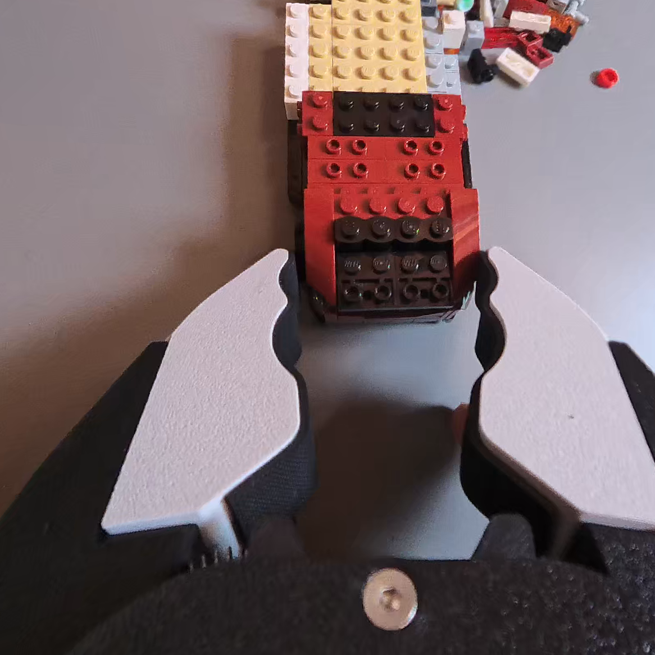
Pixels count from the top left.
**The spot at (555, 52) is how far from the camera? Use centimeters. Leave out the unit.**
16.5

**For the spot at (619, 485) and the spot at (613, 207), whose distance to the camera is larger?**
spot at (613, 207)

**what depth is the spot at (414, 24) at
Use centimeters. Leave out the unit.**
14.6

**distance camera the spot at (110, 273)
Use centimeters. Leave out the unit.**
15.9

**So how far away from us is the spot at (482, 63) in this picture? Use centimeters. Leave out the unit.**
15.9

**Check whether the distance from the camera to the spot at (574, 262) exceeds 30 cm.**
No

